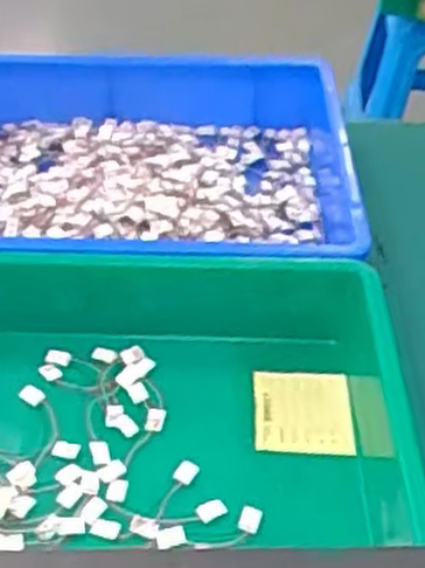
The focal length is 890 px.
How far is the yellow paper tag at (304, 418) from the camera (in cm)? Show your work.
Edges: (253, 418), (353, 418)
True span ≈ 7.2 cm
Span in the image = 353 − 253 = 100 px
Distance = focal length × true span ÷ span in the image = 890 × 7.2 ÷ 100 = 64.1 cm
